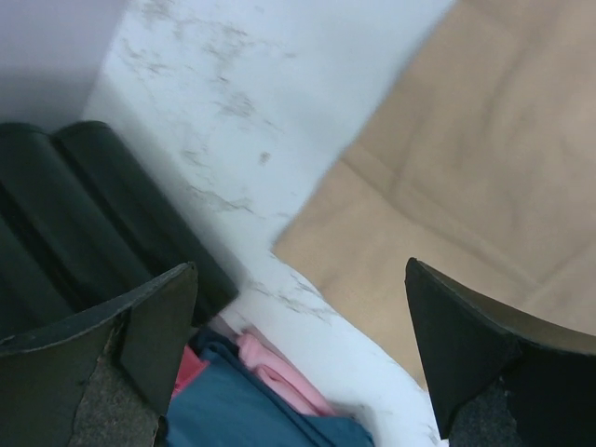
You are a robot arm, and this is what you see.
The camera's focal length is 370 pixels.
How far should the end effector advance along its axis to be level with the cloth near (292, 386), in centimetres?
1.6cm
Where does the cloth near (292, 386) sit laterally compared with the fingertips, in centimetres?
0.8cm to the left
